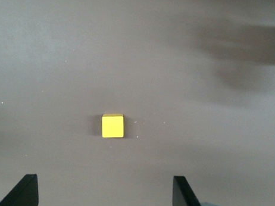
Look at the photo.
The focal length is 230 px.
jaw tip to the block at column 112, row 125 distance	14.9 inches
